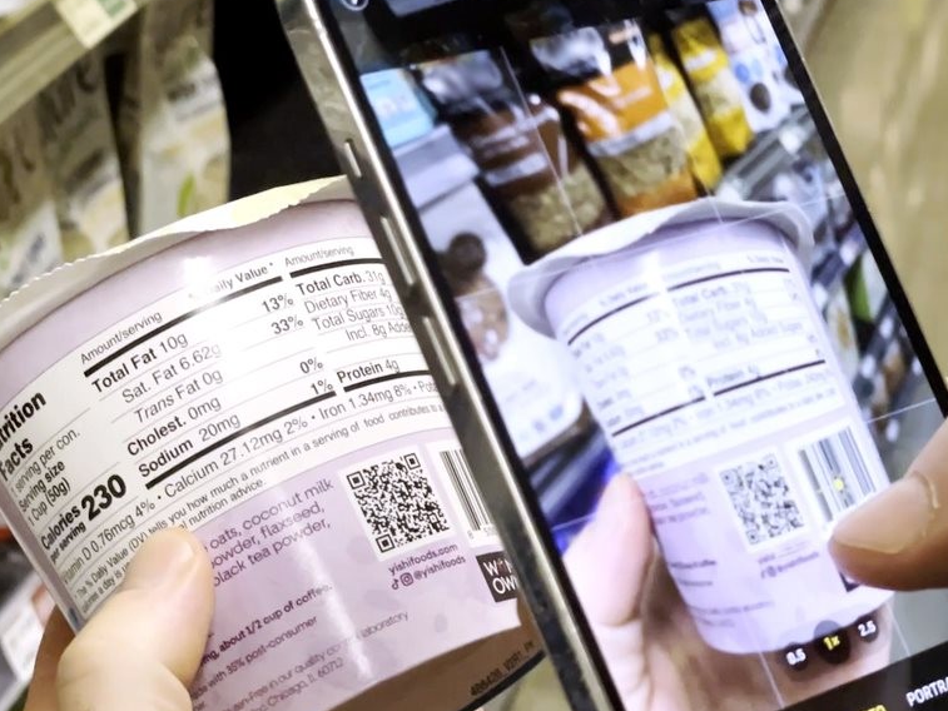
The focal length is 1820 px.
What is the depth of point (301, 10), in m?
0.316
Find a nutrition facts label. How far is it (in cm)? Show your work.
Position in the image: (209, 404)
Opposite edges: (14, 501), (398, 308)
Size in pixels = √((398 - 14)² + (501 - 308)²) = 430 px
True size ≈ 7.5 cm
Depth = focal length · true size / size in pixels = 1820 · 7.5 / 430 = 31.7 cm
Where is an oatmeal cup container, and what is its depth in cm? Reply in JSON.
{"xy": [259, 473], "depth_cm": 31.5}
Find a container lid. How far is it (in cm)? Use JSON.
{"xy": [59, 293], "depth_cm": 31.6}
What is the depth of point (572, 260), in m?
0.334
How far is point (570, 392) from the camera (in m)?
0.328
